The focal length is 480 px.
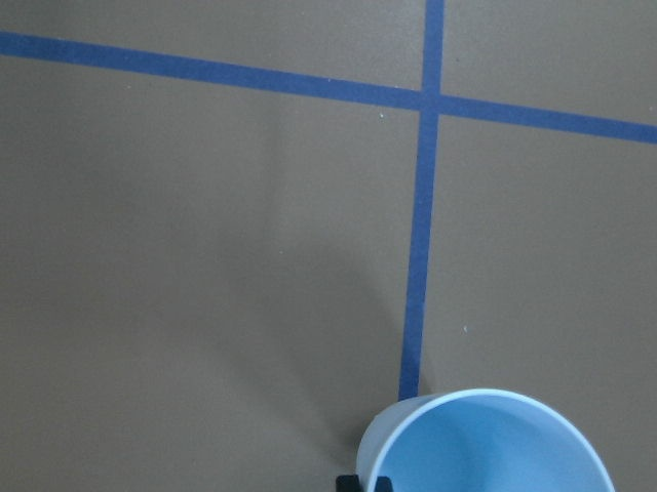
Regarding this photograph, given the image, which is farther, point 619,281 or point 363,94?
point 619,281

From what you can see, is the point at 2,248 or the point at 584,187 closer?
the point at 2,248

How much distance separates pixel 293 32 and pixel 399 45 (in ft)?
0.173

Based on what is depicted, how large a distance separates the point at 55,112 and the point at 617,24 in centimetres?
28.7

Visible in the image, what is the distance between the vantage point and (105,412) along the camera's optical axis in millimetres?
210

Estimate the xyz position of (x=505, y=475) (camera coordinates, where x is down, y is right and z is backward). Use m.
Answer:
(0.102, 0.079, -0.213)

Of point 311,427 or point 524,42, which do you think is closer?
point 311,427

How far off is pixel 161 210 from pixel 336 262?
0.274ft

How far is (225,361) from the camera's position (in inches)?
8.63

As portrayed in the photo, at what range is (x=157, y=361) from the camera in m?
0.214

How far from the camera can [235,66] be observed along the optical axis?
0.220m

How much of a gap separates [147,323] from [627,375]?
25.0 centimetres

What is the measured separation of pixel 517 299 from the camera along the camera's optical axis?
24.6cm

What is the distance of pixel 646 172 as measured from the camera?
260 millimetres

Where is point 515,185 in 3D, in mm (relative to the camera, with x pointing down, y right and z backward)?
(-33, 97, -246)

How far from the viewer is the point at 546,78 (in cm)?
24.9

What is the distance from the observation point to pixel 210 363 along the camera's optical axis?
0.218 metres

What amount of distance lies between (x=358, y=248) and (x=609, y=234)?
0.139 meters

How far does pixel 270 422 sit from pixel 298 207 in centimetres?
10.2

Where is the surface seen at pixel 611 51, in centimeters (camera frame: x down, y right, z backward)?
(-10.6, 15.3, -25.6)

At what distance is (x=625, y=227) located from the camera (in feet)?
0.846
